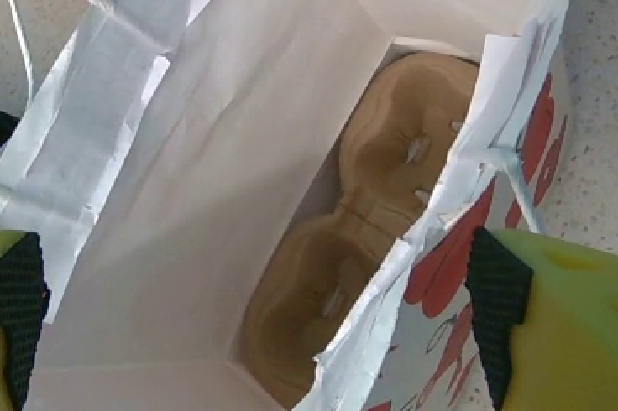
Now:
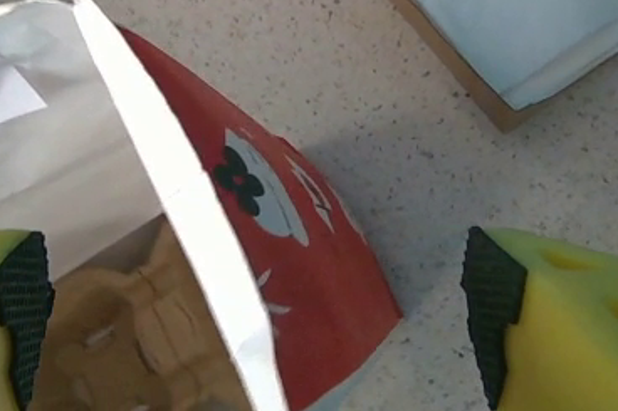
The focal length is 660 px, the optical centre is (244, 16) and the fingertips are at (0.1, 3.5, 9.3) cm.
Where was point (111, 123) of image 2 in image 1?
[277, 4]
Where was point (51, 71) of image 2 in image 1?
out of view
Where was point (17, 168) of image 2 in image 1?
[220, 76]
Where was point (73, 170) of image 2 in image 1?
[258, 79]
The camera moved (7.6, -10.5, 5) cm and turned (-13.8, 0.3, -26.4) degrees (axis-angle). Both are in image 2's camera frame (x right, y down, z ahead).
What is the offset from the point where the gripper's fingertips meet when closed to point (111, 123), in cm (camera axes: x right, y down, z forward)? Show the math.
In image 1: (277, 4)
Lens distortion: small
Without the rotation = (277, 4) rotated by (13.8, -0.3, 26.4) degrees = (313, -137)
Shift in y = -137 - 123 = -260 px
Pixels from centre = -137 - 16 = -153 px
Depth = (focal length * move down - pixels from centre * move ahead) / shift = (660 * (-10.5) - (-153) * 5) / (-260) = (-6930 - (-765)) / (-260) = -6165 / (-260) = 23.7 cm
Right of the camera = (x - centre x) * depth / focal length = (111 - 244) * 23.7 / 660 = -4.8 cm
Down from the camera = (y - centre y) * depth / focal length = (123 - 16) * 23.7 / 660 = 3.8 cm
Offset = (right, down, depth) - fingertips = (-4.8, 3.8, 23.7) - (0.1, 3.5, 9.3) = (-4.9, 0.3, 14.4) cm
Would closing now pinch that exact spot? no
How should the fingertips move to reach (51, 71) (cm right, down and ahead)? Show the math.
In image 1: out of view, so can't triangulate
Depth by eye: about 19.9 cm
Right of the camera = (x - centre x) * depth / focal length = (51 - 244) * 19.9 / 660 = -5.8 cm
Down from the camera = (y - centre y) * depth / focal length = (71 - 16) * 19.9 / 660 = 1.7 cm
Offset = (right, down, depth) - fingertips = (-5.8, 1.7, 19.9) - (0.1, 3.5, 9.3) = (-5.9, -1.8, 10.6) cm
Would closing now pinch that exact spot? no
